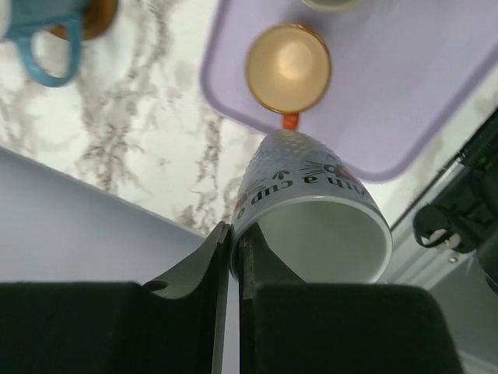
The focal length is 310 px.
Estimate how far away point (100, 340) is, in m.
0.030
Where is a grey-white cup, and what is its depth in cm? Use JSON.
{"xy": [317, 216], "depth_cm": 17.9}
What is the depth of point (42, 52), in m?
0.327
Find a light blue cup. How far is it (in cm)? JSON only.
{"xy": [23, 17], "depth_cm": 20.6}
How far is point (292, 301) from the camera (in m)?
0.032
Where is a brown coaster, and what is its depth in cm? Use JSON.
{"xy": [99, 13], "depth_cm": 28.1}
